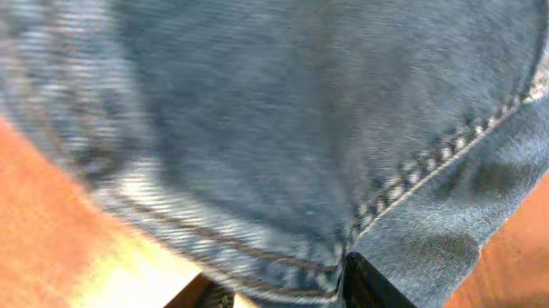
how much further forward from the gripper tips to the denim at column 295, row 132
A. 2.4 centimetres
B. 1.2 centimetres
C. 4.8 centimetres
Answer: C
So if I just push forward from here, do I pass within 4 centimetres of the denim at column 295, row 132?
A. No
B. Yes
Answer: B
